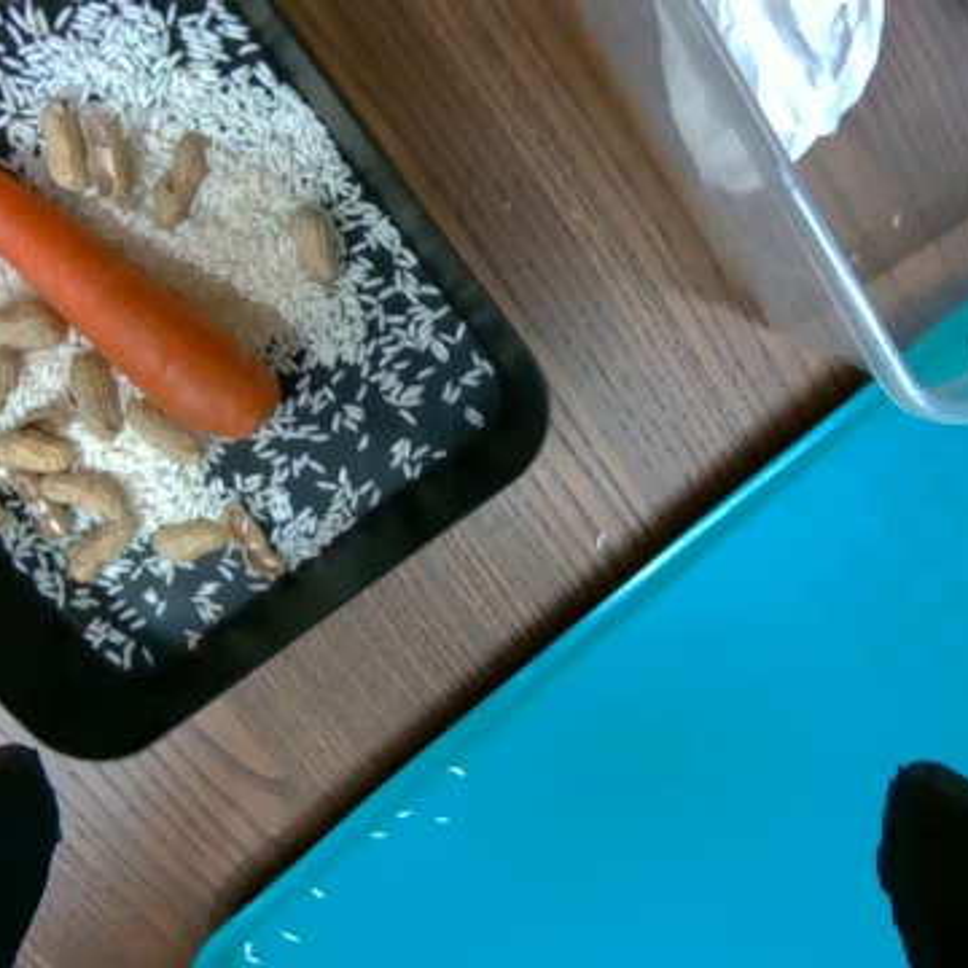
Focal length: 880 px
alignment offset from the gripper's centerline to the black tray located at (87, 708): left: 12.4 centimeters, down: 11.7 centimeters
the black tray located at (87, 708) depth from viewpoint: 28.2 centimeters
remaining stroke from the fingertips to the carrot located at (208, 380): 16.6 centimeters
